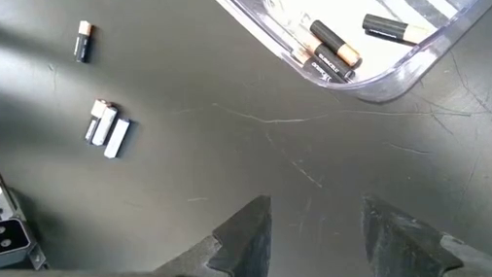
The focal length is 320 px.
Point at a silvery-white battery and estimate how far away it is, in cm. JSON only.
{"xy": [107, 120], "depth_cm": 31.9}
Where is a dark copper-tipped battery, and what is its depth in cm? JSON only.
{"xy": [323, 32], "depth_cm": 23.0}
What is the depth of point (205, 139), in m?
0.285
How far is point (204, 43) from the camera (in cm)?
28.7
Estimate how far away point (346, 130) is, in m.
0.236
